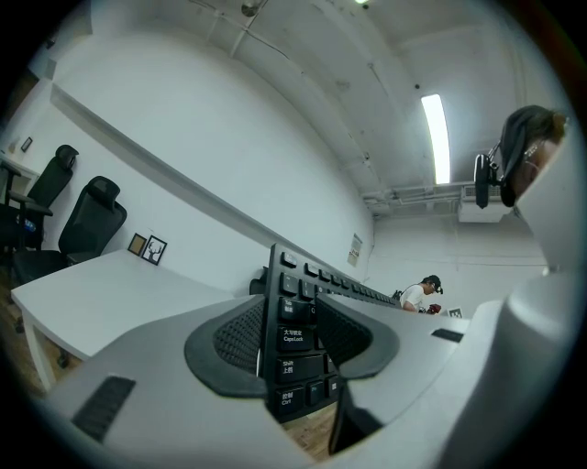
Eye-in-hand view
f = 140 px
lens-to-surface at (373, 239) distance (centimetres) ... 138.9
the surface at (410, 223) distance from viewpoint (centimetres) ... 121.7
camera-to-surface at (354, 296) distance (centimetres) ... 13.7
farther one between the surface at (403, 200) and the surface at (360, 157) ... surface at (403, 200)
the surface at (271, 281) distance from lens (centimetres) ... 9.9
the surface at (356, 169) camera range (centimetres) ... 90.9
